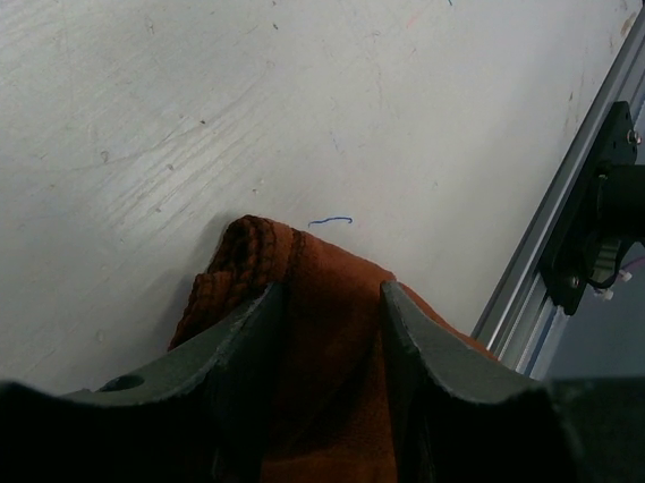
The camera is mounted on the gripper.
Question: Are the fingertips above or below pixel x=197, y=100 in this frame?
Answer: Below.

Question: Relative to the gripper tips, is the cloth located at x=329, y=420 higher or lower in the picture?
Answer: Lower.

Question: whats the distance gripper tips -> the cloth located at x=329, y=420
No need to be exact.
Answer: 0.05 meters.

